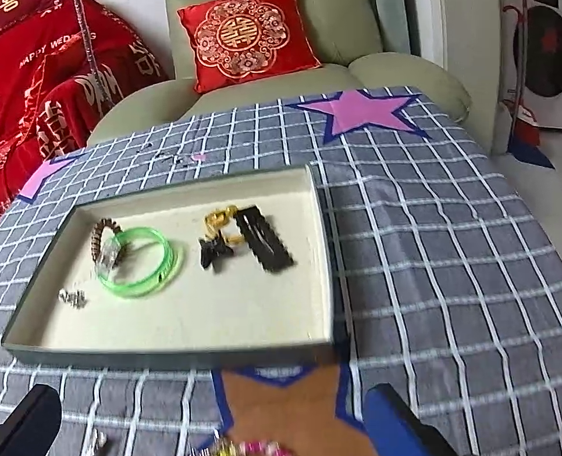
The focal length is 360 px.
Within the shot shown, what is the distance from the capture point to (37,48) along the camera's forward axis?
4.107 ft

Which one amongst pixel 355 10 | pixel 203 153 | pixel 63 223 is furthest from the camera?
pixel 355 10

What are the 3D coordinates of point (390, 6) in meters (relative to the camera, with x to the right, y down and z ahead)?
(0.448, -0.841, 1.117)

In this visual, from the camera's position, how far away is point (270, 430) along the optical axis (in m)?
0.20

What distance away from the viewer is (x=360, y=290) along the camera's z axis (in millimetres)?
282

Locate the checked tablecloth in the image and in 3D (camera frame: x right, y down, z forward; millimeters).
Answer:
[481, 296], at (169, 48, 261)

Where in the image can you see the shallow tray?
[320, 250]

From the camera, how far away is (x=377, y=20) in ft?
3.81

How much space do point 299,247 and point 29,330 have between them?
0.28 m

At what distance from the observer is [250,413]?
213mm

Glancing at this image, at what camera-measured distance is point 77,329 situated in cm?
28.1

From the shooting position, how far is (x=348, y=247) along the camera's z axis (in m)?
0.32

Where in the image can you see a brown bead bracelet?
(97, 239)

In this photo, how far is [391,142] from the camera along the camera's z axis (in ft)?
1.50

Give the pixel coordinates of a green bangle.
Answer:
(142, 261)

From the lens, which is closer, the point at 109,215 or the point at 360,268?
the point at 360,268

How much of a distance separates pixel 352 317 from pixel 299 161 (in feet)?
0.75

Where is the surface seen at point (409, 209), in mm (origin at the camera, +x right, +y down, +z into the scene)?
(130, -21, 346)

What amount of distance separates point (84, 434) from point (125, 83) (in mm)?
1409

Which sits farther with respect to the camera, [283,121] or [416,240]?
[283,121]

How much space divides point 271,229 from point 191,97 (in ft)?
2.86
